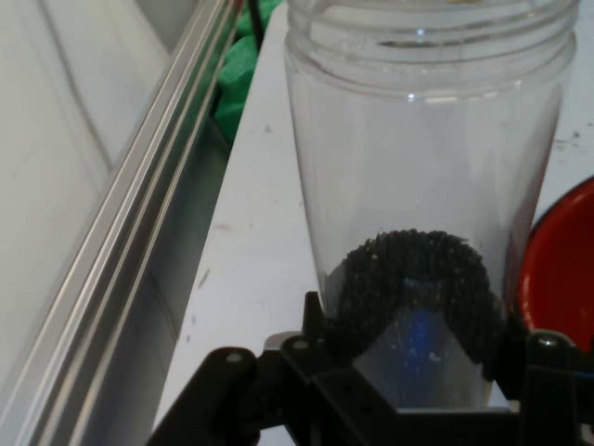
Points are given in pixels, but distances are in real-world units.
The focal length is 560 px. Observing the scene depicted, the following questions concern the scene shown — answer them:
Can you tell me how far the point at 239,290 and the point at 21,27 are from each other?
426 mm

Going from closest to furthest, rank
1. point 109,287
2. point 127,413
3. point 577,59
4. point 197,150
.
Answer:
point 577,59, point 109,287, point 127,413, point 197,150

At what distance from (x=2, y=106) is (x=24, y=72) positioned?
0.187 ft

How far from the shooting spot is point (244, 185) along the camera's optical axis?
522 mm

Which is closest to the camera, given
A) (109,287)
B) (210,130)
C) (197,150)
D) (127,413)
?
(109,287)

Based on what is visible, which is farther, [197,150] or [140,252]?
[197,150]

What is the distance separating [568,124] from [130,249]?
42.4 cm

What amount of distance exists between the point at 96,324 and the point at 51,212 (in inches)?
6.22

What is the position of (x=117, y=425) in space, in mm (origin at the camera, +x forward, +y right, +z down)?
(593, -188, 212)

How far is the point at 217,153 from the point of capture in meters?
0.951

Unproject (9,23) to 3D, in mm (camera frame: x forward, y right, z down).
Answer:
(616, -313, -217)

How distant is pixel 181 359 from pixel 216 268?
0.268 ft

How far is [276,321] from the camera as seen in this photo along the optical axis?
392 mm

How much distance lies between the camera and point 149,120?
73.9 cm

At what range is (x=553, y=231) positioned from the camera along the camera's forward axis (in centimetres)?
27.6

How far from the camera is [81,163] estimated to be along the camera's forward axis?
66.5 cm

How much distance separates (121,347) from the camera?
553 millimetres

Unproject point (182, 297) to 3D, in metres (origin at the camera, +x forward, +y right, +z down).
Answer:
(0.772, -0.158, 0.104)

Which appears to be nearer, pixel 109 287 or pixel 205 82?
pixel 109 287

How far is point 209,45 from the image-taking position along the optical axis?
875mm

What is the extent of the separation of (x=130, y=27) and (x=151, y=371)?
0.483 metres

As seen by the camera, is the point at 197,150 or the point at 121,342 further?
the point at 197,150

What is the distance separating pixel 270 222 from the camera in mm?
468
